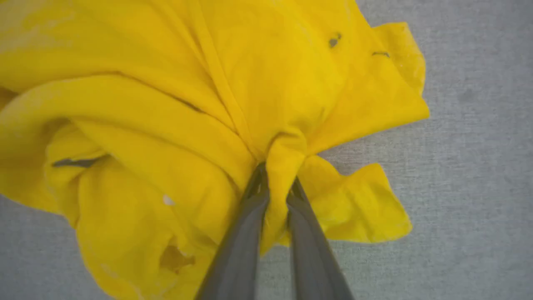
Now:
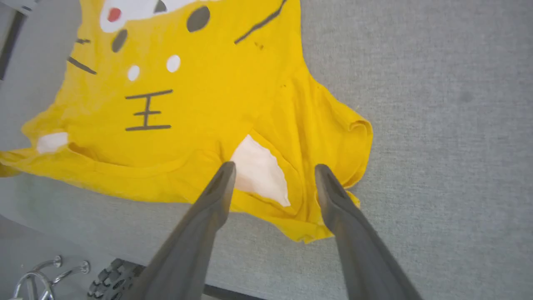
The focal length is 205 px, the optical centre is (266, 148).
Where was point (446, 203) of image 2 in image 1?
[395, 242]
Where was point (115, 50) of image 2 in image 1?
out of view
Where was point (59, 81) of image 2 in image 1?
out of view
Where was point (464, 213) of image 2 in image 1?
[414, 251]
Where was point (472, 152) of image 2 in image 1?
[420, 178]
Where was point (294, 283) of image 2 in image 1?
out of view
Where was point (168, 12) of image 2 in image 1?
out of view
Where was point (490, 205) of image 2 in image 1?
[440, 237]
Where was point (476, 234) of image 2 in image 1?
[426, 272]
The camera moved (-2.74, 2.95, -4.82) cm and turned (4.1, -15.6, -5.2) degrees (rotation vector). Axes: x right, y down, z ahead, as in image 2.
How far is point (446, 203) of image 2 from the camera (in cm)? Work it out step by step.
Same point in image 1: (395, 242)
Lens distortion: small
Corrected for the turn = (395, 242) rotated by (-4.1, 15.6, 5.2) degrees = (487, 306)
Shift in y = 306 - 203 = 103 px
Pixels from centre = 306 - 148 = 158 px
Depth = (focal length * move down - pixels from centre * move ahead) / shift = (205 * 2.95 - 158 * (-4.82)) / 103 = (604.75 - (-761.56)) / 103 = 1366.31 / 103 = 13.3 cm
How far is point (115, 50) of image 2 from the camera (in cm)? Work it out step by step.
Same point in image 1: out of view, so can't triangulate
Depth ≈ 24.6 cm
